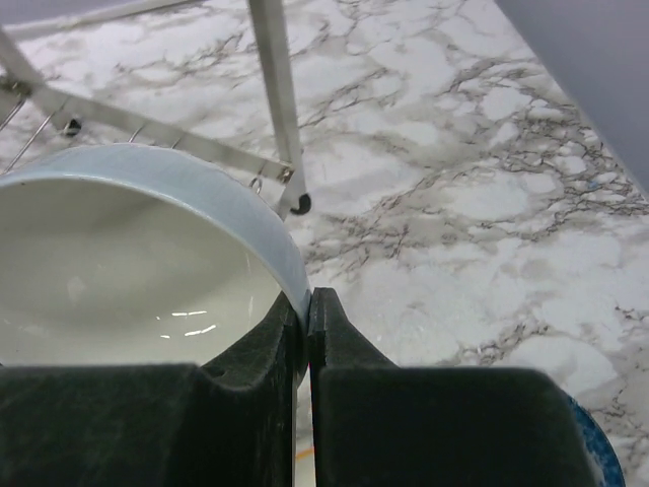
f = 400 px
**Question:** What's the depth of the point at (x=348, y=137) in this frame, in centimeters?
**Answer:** The camera is 40.6cm from the point at (x=348, y=137).

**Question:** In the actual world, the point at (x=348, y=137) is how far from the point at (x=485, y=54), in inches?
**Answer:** Around 7.8in, point to point.

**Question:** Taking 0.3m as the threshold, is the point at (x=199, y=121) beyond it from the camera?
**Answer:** Yes.

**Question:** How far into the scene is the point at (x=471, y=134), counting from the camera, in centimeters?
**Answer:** It's about 40.6cm away.

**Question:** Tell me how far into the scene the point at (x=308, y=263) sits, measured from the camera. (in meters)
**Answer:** It's 0.351m away.

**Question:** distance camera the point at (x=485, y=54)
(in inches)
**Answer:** Roughly 17.8in.

